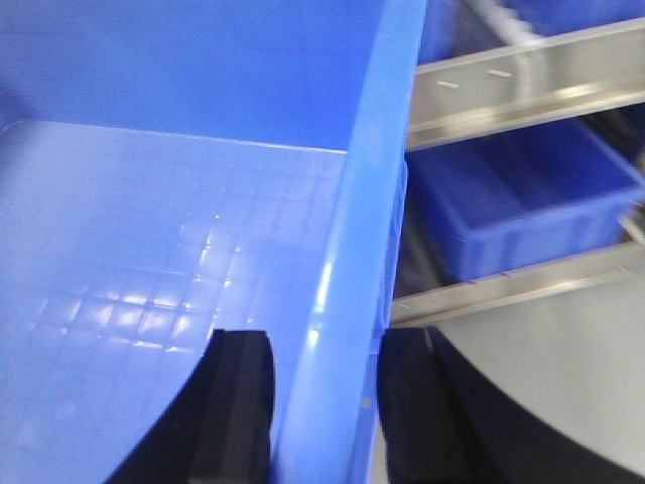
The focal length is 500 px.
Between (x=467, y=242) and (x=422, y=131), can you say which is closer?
(x=422, y=131)

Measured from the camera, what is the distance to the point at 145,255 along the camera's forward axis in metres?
0.316

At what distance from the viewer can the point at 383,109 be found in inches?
6.01

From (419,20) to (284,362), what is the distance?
0.780 ft

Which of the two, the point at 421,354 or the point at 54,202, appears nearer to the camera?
the point at 421,354

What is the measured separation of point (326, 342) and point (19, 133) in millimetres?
376

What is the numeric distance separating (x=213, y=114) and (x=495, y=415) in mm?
284

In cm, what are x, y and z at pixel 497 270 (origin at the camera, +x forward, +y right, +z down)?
(95.4, 33.3, 8.7)

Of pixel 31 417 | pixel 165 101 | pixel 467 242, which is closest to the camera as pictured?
pixel 31 417

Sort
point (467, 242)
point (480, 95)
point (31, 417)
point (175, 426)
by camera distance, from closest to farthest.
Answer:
point (175, 426) < point (31, 417) < point (480, 95) < point (467, 242)

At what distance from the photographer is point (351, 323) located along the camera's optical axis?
101mm

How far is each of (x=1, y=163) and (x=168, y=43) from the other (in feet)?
0.485

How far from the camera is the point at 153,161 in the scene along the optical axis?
0.343 m

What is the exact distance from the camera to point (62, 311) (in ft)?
0.990

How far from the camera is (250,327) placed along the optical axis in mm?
321

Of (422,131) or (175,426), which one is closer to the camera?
(175,426)

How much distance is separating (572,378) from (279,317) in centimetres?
101.4

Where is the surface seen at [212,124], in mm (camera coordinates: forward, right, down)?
(327, -72, -66)

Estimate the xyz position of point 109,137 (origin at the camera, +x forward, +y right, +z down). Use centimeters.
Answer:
(36.2, -15.4, -6.3)

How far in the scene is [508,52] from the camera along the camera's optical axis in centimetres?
53.0

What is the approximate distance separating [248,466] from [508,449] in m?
0.038

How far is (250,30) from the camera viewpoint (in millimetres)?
309

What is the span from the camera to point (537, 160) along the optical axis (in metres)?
1.017
